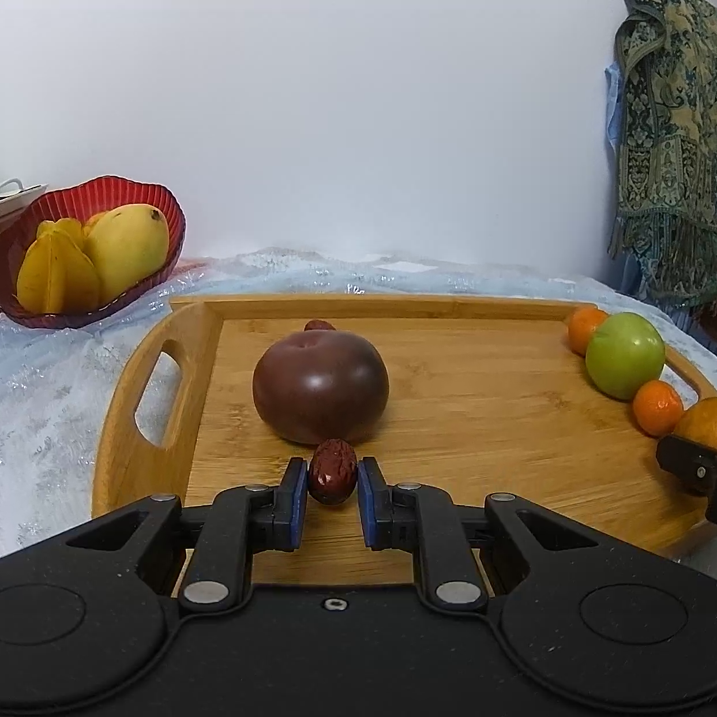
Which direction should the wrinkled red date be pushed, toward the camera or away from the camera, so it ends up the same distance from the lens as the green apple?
away from the camera
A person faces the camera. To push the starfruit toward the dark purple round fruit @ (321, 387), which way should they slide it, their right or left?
left
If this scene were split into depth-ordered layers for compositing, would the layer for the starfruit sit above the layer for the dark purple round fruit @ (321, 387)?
no
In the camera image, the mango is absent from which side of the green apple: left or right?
right
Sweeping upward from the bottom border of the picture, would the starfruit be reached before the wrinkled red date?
no
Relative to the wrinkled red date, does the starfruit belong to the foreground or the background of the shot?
the background
